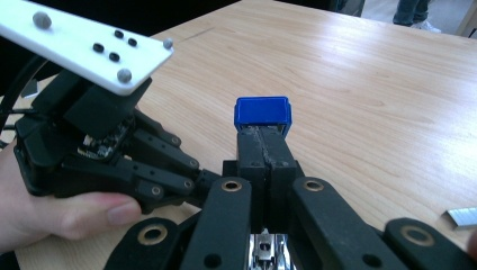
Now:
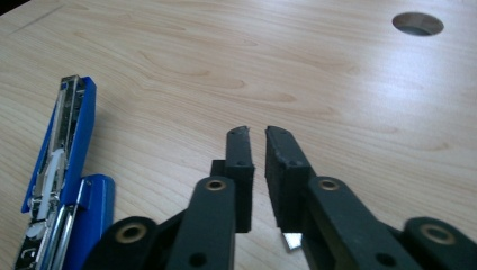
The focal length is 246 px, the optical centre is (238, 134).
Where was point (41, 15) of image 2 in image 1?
[199, 32]
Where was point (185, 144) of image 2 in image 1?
[341, 138]
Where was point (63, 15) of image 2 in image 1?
[216, 34]
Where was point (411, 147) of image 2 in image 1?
out of view
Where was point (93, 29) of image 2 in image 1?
[243, 47]
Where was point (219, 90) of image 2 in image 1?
[362, 105]
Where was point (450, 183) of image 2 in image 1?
out of view
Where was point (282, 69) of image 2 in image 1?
[417, 98]
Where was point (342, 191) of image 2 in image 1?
on the gripper
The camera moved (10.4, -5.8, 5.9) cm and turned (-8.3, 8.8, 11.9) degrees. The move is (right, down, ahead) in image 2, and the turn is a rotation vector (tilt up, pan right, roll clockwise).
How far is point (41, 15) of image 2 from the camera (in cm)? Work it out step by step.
In image 1: (199, 32)
Lens distortion: small
Without the rotation = (199, 32) rotated by (8.3, -8.8, -11.9) degrees = (128, -3)
Parallax in x = 128 - 41 = 87 px
Pixels from centre = 128 - 238 = -110 px
Depth = (focal length * move right - pixels from centre * move ahead) / parallax = (246 * 10.4 - (-110) * 5.9) / 87 = (2558.4 - (-649)) / 87 = 3207.4 / 87 = 36.9 cm
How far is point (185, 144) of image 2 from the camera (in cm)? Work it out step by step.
In image 1: (341, 138)
Lens distortion: small
Without the rotation = (341, 138) rotated by (8.3, -8.8, -11.9) degrees = (295, 86)
Parallax in x = 295 - 185 = 110 px
Pixels from centre = 295 - 238 = 57 px
Depth = (focal length * move right - pixels from centre * move ahead) / parallax = (246 * 10.4 - 57 * 5.9) / 110 = (2558.4 - 336.3) / 110 = 2222.1 / 110 = 20.2 cm
